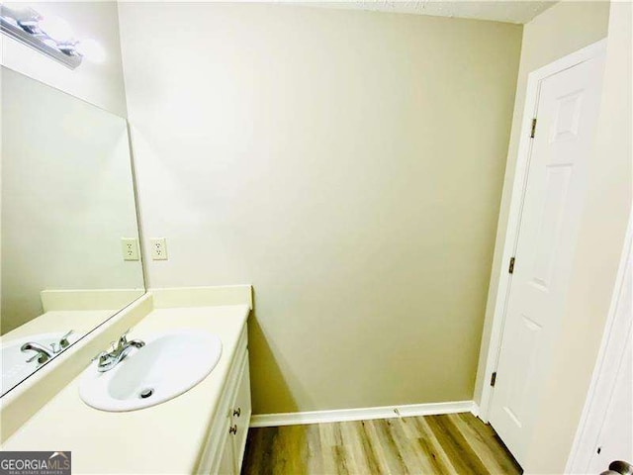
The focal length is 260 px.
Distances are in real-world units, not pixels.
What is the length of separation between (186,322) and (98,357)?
0.37 m

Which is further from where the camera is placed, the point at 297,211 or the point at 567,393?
the point at 297,211

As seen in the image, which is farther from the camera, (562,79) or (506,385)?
(506,385)

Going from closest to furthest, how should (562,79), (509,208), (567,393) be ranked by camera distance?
(567,393), (562,79), (509,208)

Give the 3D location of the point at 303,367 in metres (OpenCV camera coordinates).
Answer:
(-0.08, 0.81, 1.62)

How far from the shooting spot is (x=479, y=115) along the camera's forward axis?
1429 millimetres

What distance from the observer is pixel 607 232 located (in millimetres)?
648

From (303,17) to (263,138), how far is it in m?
0.60

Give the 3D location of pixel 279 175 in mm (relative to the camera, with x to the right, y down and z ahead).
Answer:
(-199, -331, 1394)

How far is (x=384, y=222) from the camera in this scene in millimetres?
1495

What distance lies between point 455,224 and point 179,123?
160 cm

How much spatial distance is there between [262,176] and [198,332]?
0.82m

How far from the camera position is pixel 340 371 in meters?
1.65

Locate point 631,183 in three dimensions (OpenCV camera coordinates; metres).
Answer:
(0.72, -0.12, 0.60)

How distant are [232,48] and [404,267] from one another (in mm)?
1471

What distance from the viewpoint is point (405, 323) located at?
5.34ft

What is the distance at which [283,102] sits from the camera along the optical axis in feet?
4.37

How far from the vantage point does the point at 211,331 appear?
1.22 metres

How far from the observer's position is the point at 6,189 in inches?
29.2

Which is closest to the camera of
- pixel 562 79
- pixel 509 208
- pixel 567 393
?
pixel 567 393

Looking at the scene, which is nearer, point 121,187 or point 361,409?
point 121,187

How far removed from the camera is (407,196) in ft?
4.86

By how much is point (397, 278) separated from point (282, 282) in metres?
0.69
